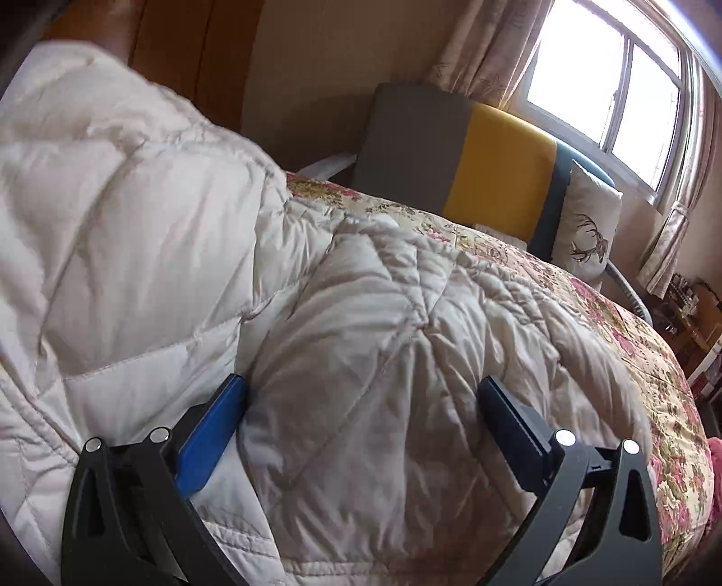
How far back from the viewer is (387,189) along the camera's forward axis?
3.248ft

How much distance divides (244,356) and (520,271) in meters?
0.409

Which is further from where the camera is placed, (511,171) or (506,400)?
(511,171)

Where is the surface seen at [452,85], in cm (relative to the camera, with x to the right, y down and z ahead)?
(39.2, -92.5, 86.8)

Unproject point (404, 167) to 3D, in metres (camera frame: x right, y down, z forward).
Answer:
(0.165, -0.503, 0.942)

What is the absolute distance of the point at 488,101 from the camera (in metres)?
0.850

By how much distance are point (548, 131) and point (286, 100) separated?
52.38 inches

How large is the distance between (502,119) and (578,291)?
31.56 inches

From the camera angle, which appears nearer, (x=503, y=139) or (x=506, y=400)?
(x=506, y=400)

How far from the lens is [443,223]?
0.441 metres

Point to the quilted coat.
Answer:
(342,315)

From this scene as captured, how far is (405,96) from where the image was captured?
0.836 metres

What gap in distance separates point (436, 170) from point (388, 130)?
0.780ft

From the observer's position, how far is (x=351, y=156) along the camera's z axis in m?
0.927

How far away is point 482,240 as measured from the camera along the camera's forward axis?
42.7 centimetres

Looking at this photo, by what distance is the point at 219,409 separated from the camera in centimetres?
8.1

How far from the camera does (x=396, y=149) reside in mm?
921

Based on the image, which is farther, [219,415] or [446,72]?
[446,72]
